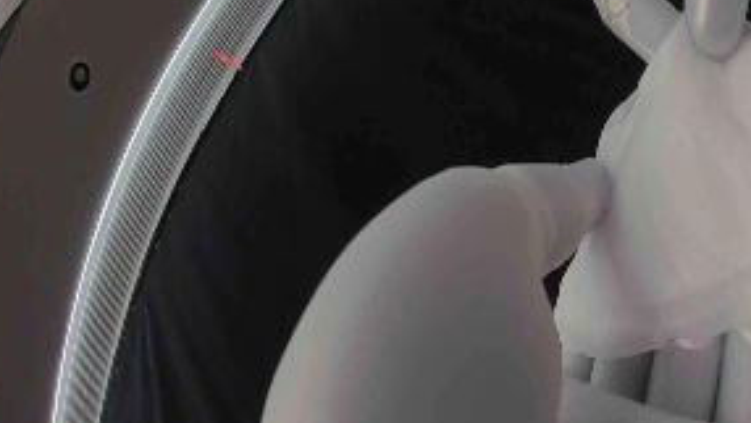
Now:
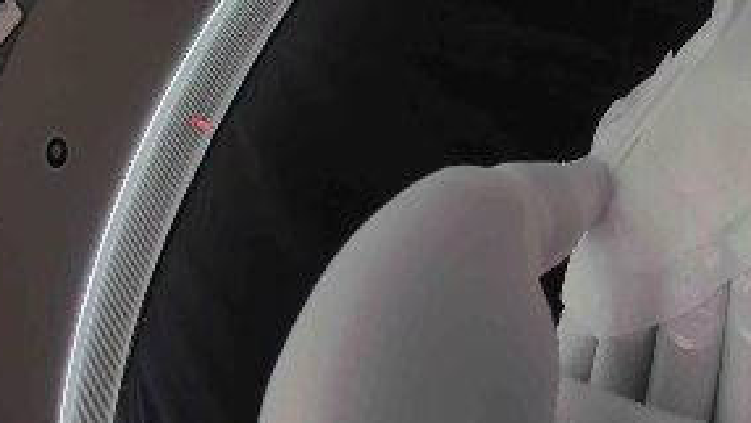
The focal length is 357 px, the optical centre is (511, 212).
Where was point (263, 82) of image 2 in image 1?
[290, 23]
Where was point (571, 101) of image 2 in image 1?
[594, 89]
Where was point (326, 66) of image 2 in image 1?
[355, 16]
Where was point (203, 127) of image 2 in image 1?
[227, 62]
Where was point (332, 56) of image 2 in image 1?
[361, 6]
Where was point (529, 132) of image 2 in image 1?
[549, 114]
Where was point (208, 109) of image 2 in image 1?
[235, 42]
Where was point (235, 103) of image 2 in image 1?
[260, 40]
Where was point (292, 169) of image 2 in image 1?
[313, 114]
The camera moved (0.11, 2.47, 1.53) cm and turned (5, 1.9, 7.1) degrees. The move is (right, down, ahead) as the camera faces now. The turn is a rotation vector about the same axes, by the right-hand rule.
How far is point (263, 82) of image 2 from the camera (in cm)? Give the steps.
In image 1: (290, 23)
Lens distortion: too large to triangulate
Estimated depth: about 99.8 cm
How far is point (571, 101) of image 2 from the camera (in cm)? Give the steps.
In image 1: (594, 89)
Lens distortion: too large to triangulate
Estimated depth: about 72.0 cm
